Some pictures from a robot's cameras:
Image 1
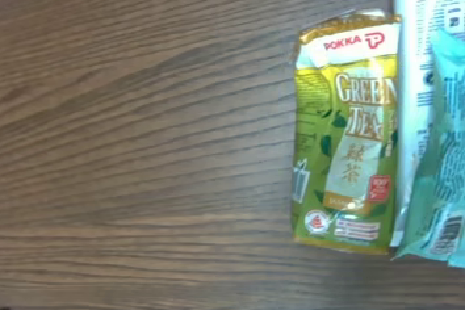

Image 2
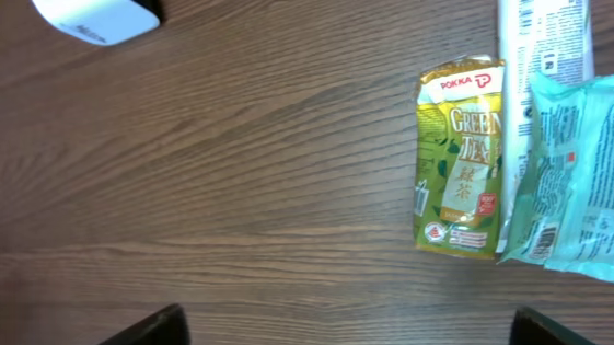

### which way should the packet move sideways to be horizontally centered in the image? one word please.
left

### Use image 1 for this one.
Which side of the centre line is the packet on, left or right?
right

